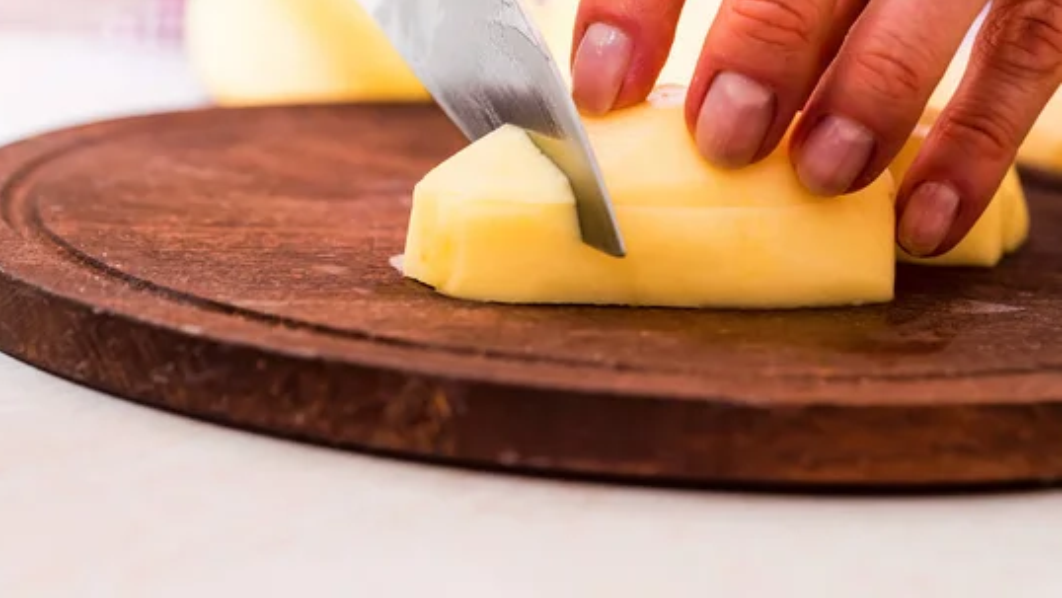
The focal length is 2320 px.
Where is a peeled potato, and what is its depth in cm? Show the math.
Location: (658, 218)
Endpoints: (413, 214), (891, 237)
Apparent size = √((891 − 413)² + (237 − 214)²) = 479 px
Actual size ≈ 7.5 cm
Depth = focal length × actual size / apparent size = 2320 × 7.5 / 479 = 36.3 cm
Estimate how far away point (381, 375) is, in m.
0.316
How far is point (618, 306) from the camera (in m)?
0.360
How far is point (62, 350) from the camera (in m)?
0.340
